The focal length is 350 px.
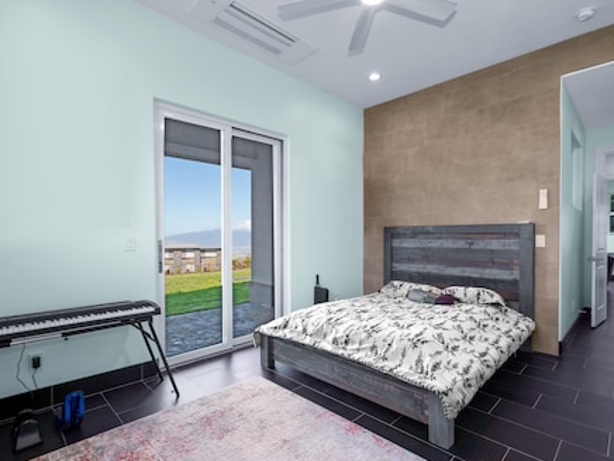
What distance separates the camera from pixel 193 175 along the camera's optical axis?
11.6ft

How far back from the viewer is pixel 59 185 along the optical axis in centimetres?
259

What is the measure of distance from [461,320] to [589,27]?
2.88 meters

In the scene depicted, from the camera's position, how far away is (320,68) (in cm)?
407

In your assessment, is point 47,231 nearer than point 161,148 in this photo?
Yes

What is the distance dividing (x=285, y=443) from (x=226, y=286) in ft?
6.28

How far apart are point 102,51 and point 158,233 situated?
1.46 m

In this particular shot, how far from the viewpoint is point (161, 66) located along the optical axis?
3.16m

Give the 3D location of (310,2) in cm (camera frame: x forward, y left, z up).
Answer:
(229, -2, 140)

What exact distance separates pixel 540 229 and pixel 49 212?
14.1 feet

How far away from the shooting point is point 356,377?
2431mm

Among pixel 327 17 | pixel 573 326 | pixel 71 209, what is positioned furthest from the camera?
pixel 573 326

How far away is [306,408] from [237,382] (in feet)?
2.38

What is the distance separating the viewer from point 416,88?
4.50m

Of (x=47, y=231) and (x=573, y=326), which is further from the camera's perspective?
(x=573, y=326)

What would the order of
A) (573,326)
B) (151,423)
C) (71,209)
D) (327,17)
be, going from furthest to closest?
1. (573,326)
2. (327,17)
3. (71,209)
4. (151,423)

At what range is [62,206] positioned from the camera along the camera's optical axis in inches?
102

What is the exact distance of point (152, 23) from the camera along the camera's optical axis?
3132 mm

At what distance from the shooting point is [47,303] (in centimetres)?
249

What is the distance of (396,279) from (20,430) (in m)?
3.91

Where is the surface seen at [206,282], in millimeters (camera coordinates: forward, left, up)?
(3603, 1033, -552)

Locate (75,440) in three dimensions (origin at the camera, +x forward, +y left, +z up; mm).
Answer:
(2013, 1368, -1247)

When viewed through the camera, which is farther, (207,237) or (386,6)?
(207,237)
